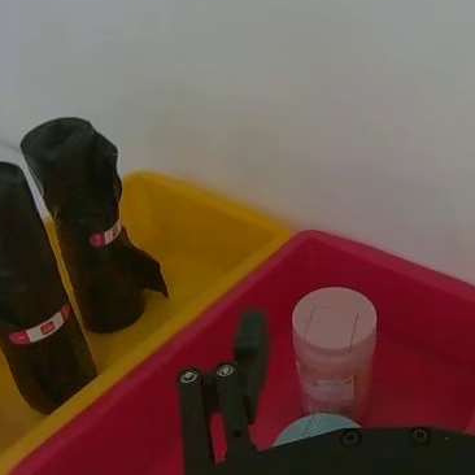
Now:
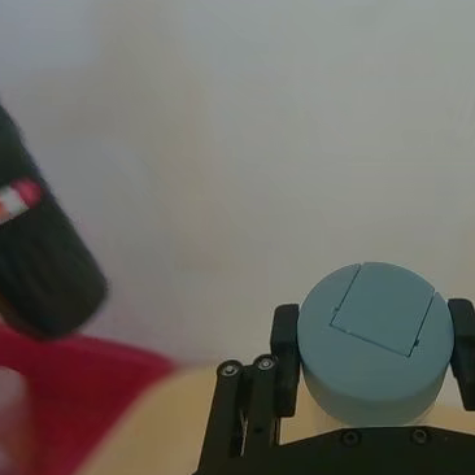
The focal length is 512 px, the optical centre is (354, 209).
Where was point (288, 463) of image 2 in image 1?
on the gripper
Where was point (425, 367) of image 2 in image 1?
moved
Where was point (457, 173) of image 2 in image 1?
out of view
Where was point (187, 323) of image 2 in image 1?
out of view
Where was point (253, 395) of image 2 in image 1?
on the gripper
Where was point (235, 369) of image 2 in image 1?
on the gripper
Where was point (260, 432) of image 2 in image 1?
on the gripper
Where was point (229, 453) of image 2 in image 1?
on the gripper
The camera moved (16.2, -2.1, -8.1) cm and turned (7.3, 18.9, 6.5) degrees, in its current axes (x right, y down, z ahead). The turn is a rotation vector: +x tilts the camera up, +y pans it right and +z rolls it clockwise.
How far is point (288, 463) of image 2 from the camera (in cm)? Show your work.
Match in image 1: it moves with the camera, so can't triangulate
Estimated depth ≈ 10.5 cm
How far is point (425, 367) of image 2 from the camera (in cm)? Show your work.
Match in image 1: it moved, so can't triangulate
Estimated depth ≈ 15.5 cm
